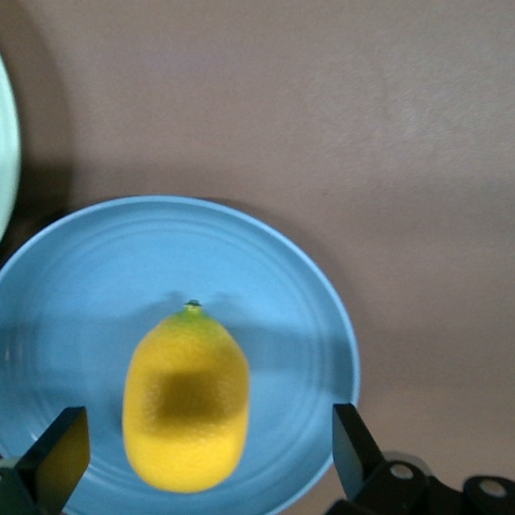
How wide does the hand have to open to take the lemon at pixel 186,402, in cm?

5.6 centimetres

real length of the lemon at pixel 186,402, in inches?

3.4 inches

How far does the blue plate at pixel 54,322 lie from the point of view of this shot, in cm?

21.8 centimetres

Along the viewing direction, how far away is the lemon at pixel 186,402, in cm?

17.4 centimetres

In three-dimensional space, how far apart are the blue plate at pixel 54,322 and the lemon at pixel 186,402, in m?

0.091 metres

